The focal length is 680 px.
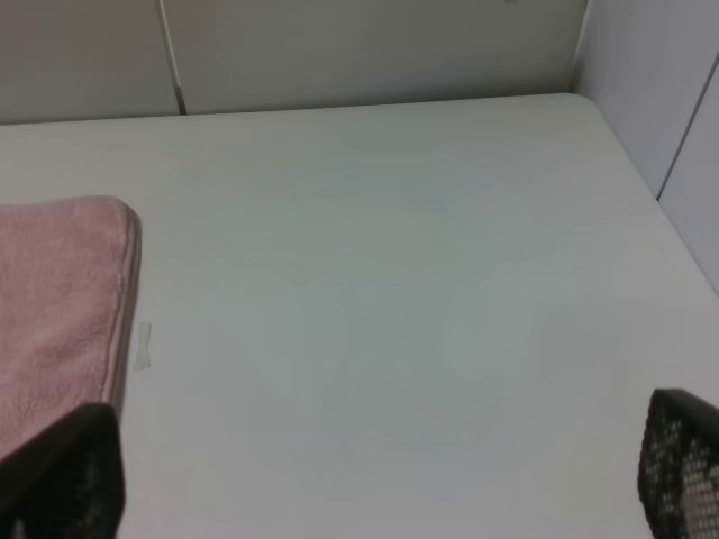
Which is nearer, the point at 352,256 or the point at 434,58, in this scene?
the point at 352,256

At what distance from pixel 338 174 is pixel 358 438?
0.27 m

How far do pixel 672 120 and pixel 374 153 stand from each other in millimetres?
249

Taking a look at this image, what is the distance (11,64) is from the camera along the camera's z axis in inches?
25.22

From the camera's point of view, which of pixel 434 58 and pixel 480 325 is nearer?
pixel 480 325

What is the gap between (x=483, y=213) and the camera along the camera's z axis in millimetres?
569

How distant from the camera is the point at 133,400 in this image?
43.3 centimetres

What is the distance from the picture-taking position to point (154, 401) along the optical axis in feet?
1.42

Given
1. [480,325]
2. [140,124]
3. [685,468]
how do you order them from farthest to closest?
1. [140,124]
2. [480,325]
3. [685,468]

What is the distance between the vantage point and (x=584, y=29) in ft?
2.26

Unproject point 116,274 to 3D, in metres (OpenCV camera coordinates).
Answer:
(-0.181, 0.002, 0.506)

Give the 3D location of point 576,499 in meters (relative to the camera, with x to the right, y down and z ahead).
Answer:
(0.122, 0.130, 0.394)

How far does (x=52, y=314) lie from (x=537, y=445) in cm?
33.4

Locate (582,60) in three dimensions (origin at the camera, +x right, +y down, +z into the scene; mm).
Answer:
(226, -217, 708)

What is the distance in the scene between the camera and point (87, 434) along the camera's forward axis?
0.10 m

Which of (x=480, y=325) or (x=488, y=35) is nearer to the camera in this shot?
(x=480, y=325)

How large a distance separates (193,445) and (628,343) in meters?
0.30

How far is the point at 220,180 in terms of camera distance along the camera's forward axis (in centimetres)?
59.8

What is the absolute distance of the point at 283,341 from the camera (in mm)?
469

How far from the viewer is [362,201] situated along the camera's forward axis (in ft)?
1.90

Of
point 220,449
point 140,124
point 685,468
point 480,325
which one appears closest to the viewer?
point 685,468

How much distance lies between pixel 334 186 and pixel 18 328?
10.54 inches

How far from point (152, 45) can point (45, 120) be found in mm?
138
